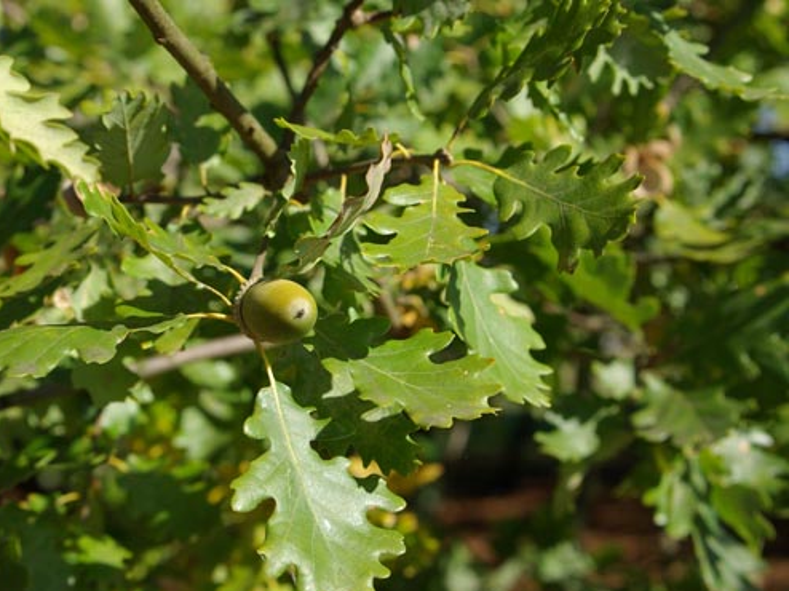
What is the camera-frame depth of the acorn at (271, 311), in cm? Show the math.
Opposite edges: (235, 311), (318, 311)
Actual size parallel to the image plane ~ 2.2 cm
Apparent size = 318 - 235 = 83 px
Focal length ~ 1900 px
Depth = focal length * actual size / apparent size = 1900 * 2.2 / 83 = 50.4 cm
